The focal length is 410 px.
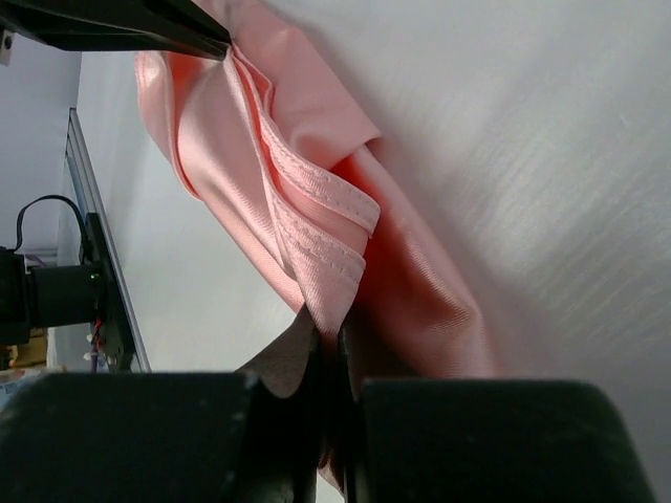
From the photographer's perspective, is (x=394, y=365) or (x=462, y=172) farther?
(x=462, y=172)

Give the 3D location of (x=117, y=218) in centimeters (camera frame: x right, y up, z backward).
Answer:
(-22.0, 3.3, -41.0)

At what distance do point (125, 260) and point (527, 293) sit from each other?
0.387 m

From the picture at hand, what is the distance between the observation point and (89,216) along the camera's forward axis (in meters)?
0.470

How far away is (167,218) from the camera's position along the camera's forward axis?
0.987ft

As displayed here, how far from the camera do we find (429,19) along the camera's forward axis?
0.123 m

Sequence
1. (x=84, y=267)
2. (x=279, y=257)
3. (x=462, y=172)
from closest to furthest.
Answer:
(x=462, y=172) < (x=279, y=257) < (x=84, y=267)

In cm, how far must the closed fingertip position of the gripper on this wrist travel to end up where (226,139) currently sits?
8.6

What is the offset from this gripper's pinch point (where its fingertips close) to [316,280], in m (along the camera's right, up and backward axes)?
(-0.003, 0.010, 0.032)

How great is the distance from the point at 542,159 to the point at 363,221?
0.164 feet

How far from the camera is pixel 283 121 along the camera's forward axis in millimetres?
147

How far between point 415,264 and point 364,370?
0.155ft

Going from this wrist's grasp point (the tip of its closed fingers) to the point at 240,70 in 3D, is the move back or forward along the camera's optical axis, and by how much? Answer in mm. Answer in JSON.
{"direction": "forward", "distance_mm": 27}

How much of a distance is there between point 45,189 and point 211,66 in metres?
0.616

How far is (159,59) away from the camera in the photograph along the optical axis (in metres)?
0.212

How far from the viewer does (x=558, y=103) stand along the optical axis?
9.7 centimetres

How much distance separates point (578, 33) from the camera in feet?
0.304

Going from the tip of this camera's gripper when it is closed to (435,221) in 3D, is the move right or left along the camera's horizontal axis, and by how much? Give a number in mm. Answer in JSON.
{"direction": "right", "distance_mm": 33}

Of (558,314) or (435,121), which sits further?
(435,121)

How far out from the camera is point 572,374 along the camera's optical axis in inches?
3.80

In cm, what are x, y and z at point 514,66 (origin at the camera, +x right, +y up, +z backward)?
(4.5, 4.7, -10.4)

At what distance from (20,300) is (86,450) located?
1.434 ft

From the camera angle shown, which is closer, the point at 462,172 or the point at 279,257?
the point at 462,172

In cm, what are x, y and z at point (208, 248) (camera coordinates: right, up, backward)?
(-7.8, 0.1, -24.9)

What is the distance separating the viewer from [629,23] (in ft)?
0.281

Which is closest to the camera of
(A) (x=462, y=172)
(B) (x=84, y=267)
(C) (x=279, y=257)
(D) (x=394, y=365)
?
(D) (x=394, y=365)

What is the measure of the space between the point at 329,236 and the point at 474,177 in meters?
0.044
